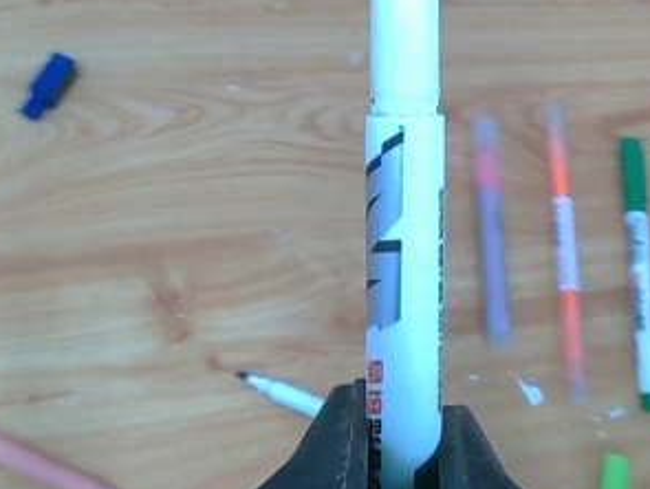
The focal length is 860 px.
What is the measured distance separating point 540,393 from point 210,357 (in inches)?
5.96

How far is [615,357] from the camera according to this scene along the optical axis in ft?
1.305

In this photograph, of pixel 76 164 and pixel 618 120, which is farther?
pixel 618 120

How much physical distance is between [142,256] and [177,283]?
2.0 centimetres

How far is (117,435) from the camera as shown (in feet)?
1.213

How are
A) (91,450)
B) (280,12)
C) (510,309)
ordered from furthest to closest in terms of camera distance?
(280,12)
(510,309)
(91,450)

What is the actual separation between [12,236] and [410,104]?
33.2cm

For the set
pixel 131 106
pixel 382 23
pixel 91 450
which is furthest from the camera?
pixel 131 106

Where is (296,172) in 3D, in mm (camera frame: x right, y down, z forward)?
(-13, -34, 423)

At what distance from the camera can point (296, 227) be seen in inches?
16.21

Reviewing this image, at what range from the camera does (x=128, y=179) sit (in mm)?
415

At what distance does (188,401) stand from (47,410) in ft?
0.191

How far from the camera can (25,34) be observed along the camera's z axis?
44.1 cm

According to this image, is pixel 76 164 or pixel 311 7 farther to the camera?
pixel 311 7

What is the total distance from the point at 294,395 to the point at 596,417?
140 mm

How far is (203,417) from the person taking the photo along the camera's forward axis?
0.375 m

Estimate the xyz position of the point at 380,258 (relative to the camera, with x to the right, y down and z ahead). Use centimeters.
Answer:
(0.7, 0.2, 11.0)

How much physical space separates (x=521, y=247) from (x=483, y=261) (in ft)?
0.080

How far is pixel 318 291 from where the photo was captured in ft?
1.314

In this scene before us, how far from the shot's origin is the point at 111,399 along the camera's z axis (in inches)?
14.78

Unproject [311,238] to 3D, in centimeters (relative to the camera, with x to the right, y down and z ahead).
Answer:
(-0.5, -0.2, 41.0)

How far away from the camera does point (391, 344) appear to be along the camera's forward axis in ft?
0.362

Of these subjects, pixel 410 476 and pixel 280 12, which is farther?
pixel 280 12
